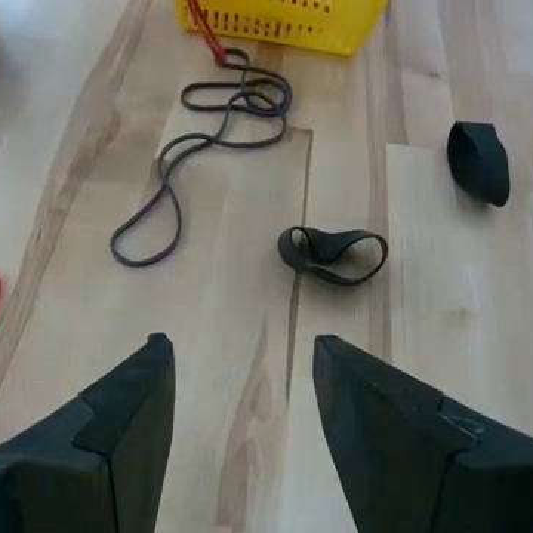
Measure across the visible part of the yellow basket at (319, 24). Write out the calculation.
True size: about 10.4 cm
Opposite edges: (212, 27), (372, 27)
Size in pixels = 372 - 212 = 160 px
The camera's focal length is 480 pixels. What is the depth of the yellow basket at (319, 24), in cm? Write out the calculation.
Distance from the camera = focal length * true size / size in pixels = 480 * 10.4 / 160 = 31.2 cm
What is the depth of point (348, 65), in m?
0.32
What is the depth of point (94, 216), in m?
0.25
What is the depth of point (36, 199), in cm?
25.0
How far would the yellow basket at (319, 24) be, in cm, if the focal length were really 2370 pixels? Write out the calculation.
Distance from the camera = focal length * true size / size in pixels = 2370 * 10.4 / 160 = 154.1 cm
